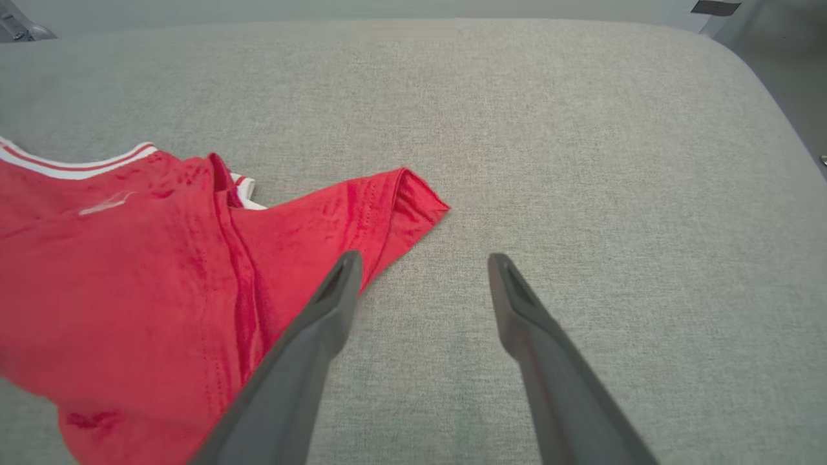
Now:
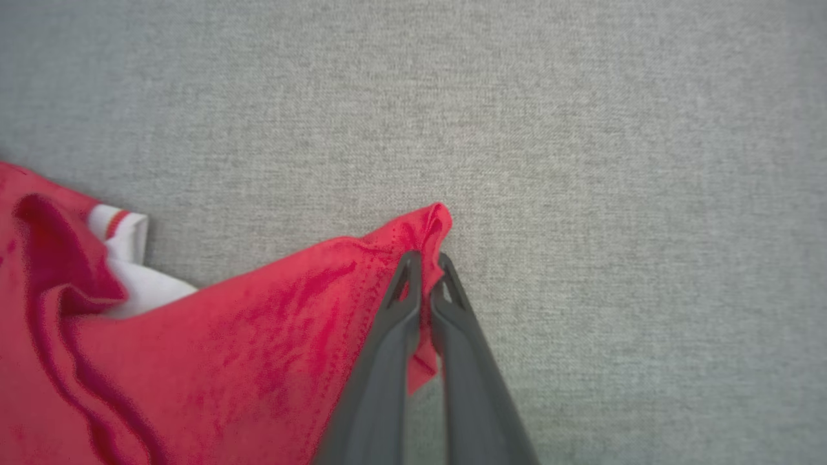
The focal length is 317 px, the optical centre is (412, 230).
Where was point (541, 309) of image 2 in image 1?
[464, 227]
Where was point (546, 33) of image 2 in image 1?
[467, 104]
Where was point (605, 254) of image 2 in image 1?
[498, 201]
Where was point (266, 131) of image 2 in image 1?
[320, 146]
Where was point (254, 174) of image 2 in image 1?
[313, 164]
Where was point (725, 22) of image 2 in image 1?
[566, 97]
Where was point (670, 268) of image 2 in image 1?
[535, 209]
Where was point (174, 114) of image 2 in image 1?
[271, 137]
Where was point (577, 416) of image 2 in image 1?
[486, 281]
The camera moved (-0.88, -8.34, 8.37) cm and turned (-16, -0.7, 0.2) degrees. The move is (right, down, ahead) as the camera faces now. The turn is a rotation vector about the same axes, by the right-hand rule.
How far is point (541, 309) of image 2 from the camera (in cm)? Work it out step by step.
Same point in image 1: (464, 227)
Lens distortion: small
Corrected for the turn = (464, 227) rotated by (16, 0.7, -0.2) degrees = (470, 136)
Disparity in y = 136 − 309 = -173 px
Pixels from centre = 136 − 230 = -94 px
Depth = (focal length × move down − pixels from centre × move ahead) / disparity = (317 × (-8.34) − (-94) × 8.37) / (-173) = (-2643.78 − (-786.78)) / (-173) = -1857 / (-173) = 10.7 cm
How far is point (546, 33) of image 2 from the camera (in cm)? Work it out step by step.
Same point in image 1: (467, 104)
Lens distortion: small
Corrected for the turn = (467, 104) rotated by (16, 0.7, -0.2) degrees = (480, -16)
Disparity in x = 480 − 546 = -66 px
Pixels from centre = 480 − 412 = 68 px
Depth = (focal length × move right − pixels from centre × move ahead) / disparity = (317 × (-0.88) − 68 × 8.37) / (-66) = (-278.96 − 569.16) / (-66) = -848.12 / (-66) = 12.9 cm
